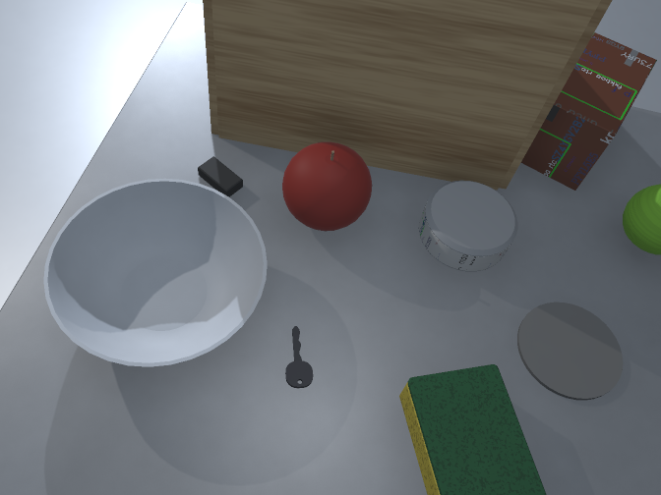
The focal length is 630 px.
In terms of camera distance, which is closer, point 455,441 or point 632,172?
point 455,441

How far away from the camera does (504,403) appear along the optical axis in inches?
18.98

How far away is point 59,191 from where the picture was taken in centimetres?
130.4

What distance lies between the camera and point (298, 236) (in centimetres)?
58.7

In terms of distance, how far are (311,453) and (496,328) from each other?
0.197 meters

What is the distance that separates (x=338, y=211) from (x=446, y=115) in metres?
0.134

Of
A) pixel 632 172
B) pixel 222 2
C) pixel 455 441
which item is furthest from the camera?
pixel 632 172

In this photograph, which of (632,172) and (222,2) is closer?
(222,2)

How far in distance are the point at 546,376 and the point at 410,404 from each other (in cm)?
12.9

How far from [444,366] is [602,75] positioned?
33.1 centimetres

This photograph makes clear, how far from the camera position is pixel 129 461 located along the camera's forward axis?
461 millimetres

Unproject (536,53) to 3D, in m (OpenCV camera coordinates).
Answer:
(0.162, -0.153, 0.505)

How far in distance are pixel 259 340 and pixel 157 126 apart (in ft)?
0.861

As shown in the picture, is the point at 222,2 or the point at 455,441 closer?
the point at 455,441

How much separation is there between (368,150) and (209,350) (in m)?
0.269

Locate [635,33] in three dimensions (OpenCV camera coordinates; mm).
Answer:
(852, -598, 1809)

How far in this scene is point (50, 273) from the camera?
0.483m

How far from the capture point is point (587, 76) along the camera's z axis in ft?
2.052

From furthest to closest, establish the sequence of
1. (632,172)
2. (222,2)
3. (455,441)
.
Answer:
1. (632,172)
2. (222,2)
3. (455,441)

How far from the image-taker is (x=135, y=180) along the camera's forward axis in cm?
60.1

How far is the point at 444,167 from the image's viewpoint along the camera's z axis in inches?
24.76

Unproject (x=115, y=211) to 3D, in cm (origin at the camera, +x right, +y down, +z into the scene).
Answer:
(-18.7, -3.1, 53.8)

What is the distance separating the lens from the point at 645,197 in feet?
1.943
